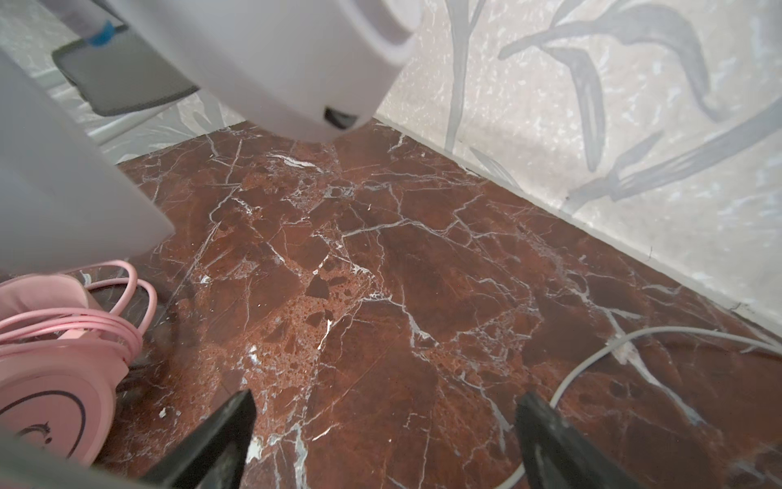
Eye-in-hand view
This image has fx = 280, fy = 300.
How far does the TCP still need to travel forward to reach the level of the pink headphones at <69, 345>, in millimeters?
73 millimeters
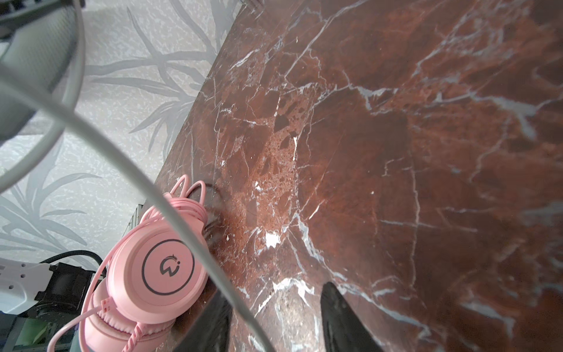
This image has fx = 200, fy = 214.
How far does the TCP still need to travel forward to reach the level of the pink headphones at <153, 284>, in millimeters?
73 millimeters
